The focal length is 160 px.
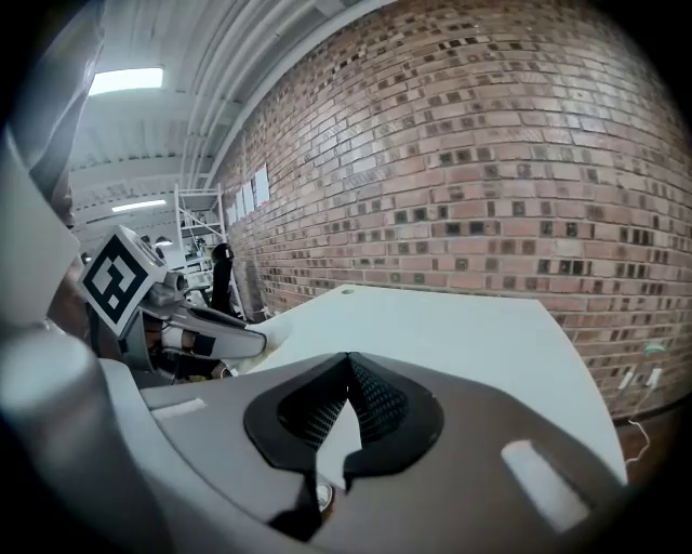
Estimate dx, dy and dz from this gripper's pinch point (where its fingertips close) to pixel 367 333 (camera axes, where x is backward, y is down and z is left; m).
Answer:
(-0.270, 0.092, -0.051)

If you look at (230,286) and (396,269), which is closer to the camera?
(396,269)

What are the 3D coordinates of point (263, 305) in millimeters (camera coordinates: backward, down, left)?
(-1588, 339, 901)

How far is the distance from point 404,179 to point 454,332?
52.9cm

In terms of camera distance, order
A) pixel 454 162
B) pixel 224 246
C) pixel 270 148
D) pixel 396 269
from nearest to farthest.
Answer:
pixel 454 162 < pixel 396 269 < pixel 270 148 < pixel 224 246

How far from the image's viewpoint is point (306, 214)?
885 mm

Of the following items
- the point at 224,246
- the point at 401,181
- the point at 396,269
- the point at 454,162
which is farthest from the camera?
the point at 224,246

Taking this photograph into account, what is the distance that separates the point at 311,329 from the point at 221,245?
4.421 feet

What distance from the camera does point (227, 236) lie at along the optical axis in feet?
6.37

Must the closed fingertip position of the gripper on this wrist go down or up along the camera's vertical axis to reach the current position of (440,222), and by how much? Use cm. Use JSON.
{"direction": "up", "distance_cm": 22.9}

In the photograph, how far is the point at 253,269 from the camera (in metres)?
1.53

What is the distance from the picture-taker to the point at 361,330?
0.39 meters

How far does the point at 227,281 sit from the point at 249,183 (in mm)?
938

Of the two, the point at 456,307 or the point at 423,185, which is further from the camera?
the point at 423,185

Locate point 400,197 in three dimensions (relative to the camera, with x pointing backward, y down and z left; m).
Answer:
(-0.564, -0.285, -0.194)

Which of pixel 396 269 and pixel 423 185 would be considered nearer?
pixel 423 185

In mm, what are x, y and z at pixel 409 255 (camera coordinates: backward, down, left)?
(-600, -67, -231)

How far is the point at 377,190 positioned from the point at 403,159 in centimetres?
15.6

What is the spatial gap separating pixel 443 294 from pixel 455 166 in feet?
1.45

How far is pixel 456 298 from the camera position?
0.49 m

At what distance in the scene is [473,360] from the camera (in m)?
0.23

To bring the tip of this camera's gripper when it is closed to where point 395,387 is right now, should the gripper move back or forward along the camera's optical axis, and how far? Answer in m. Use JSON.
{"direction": "back", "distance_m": 0.043}

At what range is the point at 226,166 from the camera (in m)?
1.62

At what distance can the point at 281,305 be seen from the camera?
1311mm

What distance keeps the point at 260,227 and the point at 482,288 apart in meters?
1.51

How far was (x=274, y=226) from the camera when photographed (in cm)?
111.6

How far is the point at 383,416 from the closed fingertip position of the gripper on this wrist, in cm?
5.1
